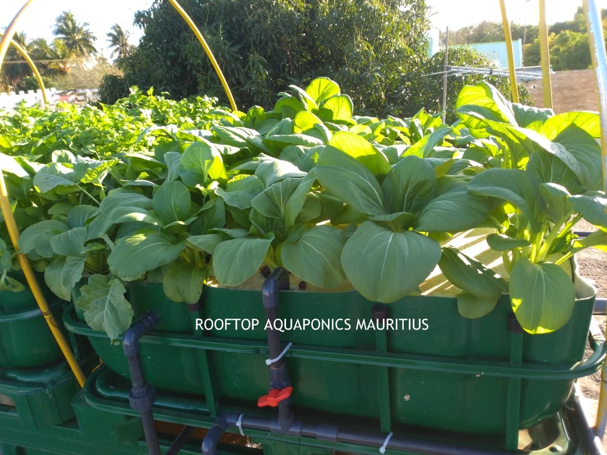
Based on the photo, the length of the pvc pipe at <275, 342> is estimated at one foot.
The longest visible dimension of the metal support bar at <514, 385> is one foot.
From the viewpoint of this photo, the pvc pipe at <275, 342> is four feet away.
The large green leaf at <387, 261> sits four feet from the camera.
